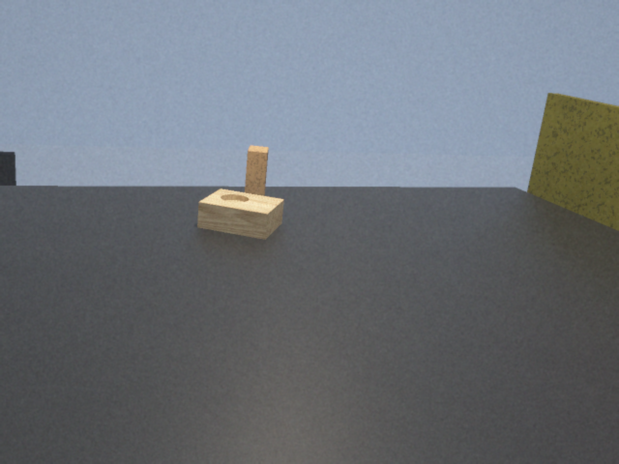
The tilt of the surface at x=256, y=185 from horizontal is 90 deg.
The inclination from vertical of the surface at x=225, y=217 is 0 deg.
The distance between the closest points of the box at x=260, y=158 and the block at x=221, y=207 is 3 cm.
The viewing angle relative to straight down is 72 deg.
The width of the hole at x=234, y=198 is 3 cm.
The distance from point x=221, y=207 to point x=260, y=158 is 10 cm.
